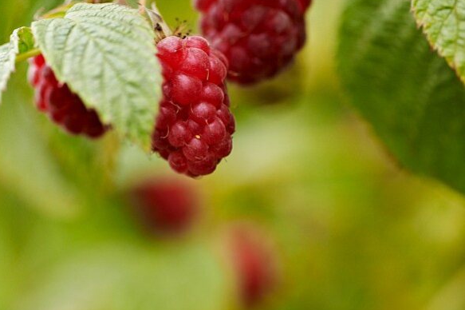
1. wondering how long the dark red raspberry near x=192, y=107 is
Measure in centimeters.
It comes to about 2.1 cm.
2. How far from the camera would you say the dark red raspberry near x=192, y=107 is in centimeters?
Roughly 21.4 cm from the viewpoint.
